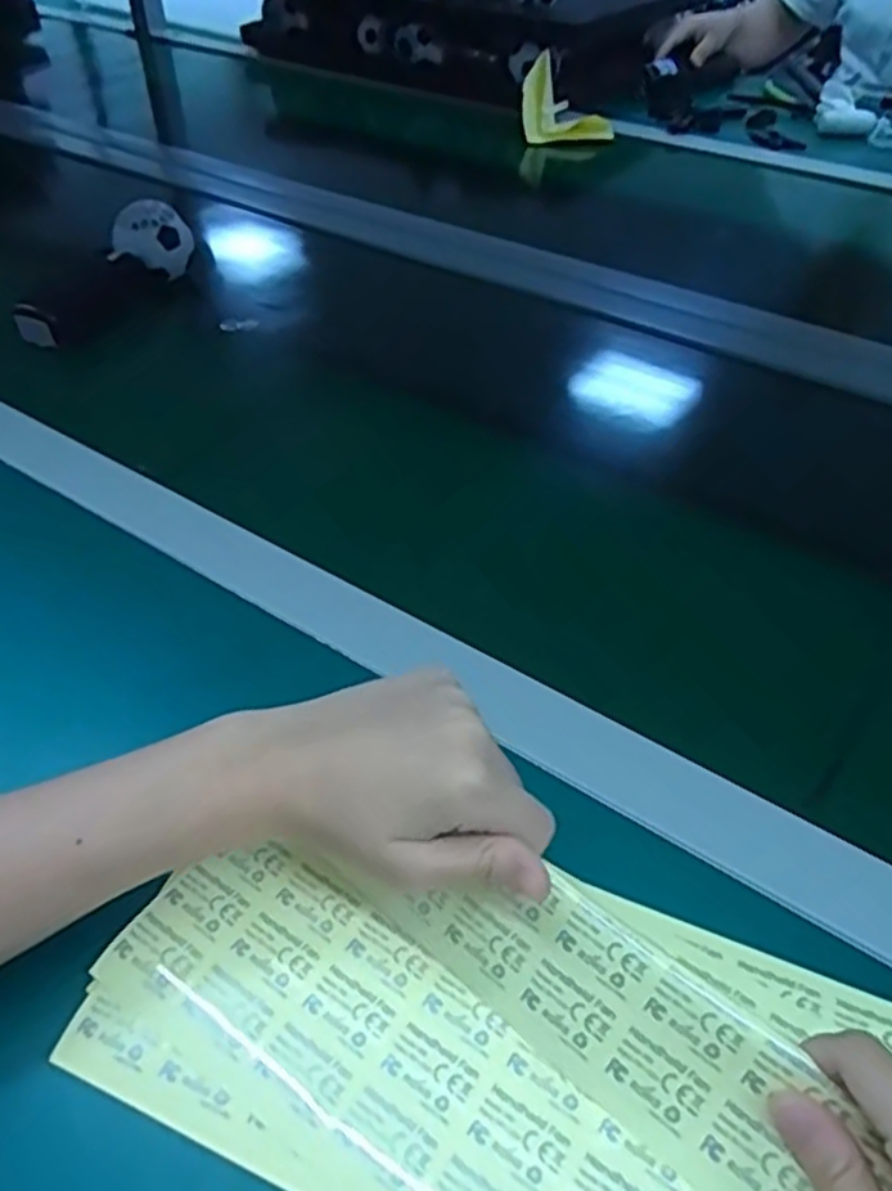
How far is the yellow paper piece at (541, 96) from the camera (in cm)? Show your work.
Edges: (548, 50), (548, 146)
Actual span ~ 11.4 cm
Span in pixels = 146 - 50 = 96 px
Focal length ~ 830 px
Distance = focal length * actual span / span in pixels = 830 * 11.4 / 96 = 98.6 cm
